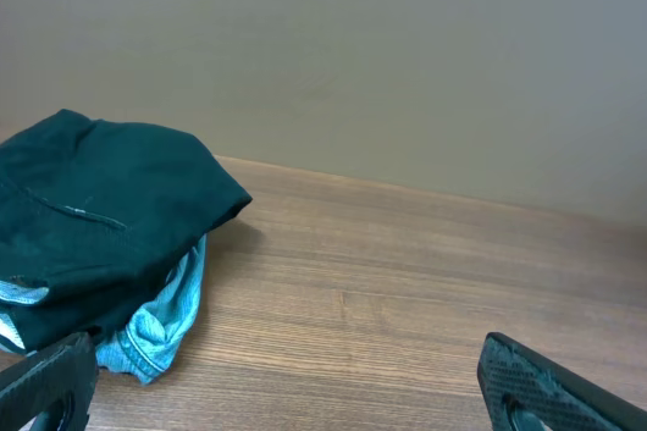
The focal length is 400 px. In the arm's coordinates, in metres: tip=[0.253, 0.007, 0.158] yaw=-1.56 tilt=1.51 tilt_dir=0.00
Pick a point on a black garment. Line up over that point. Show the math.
Black garment: at (71, 224)
Where the gripper would land: below the picture
Offset right in the picture ≈ -0.156 m
Offset up in the picture ≈ 0.201 m
Picture right, in the arm's axes = (cos(yaw), sin(yaw)) = (cos(-1.56), sin(-1.56)) = (0.011, -1.000)
Picture up, in the arm's axes = (-sin(yaw), cos(yaw)) = (1.000, 0.011)
Move = offset right · picture right + offset up · picture up = -0.156 · (0.011, -1.000) + 0.201 · (1.000, 0.011) = (0.199, 0.158) m
Target = tip + move = (0.253, 0.007) + (0.199, 0.158) = (0.452, 0.165) m
Distance to move = √(0.199² + 0.158²) = 0.254 m
Lined up before moving (within 0.02 m)? 0.254 ≥ 0.02, so no
